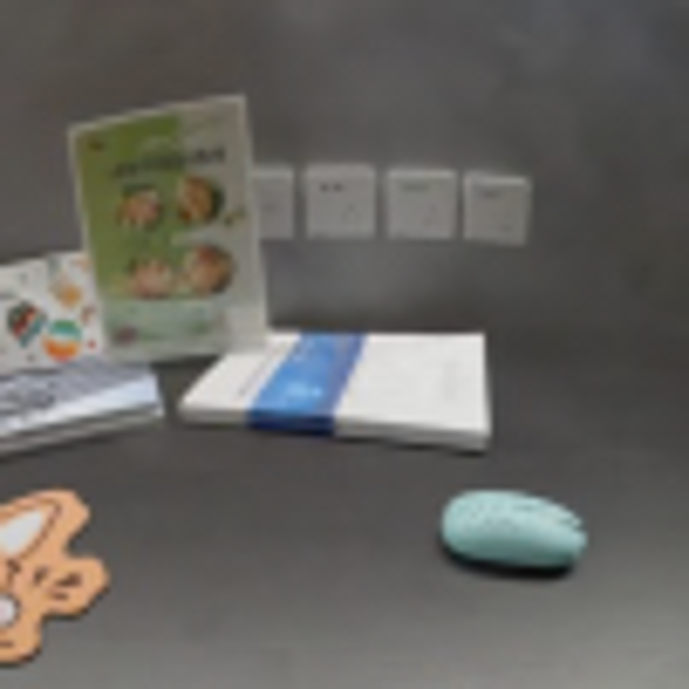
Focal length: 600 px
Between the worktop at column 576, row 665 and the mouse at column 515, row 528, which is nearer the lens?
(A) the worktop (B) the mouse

A

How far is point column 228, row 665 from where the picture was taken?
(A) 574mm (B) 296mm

B

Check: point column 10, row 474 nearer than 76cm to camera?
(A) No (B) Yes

B

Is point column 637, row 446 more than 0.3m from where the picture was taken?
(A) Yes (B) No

A

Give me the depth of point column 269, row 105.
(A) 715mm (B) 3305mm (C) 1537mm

A

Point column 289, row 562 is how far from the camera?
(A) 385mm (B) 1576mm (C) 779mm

A

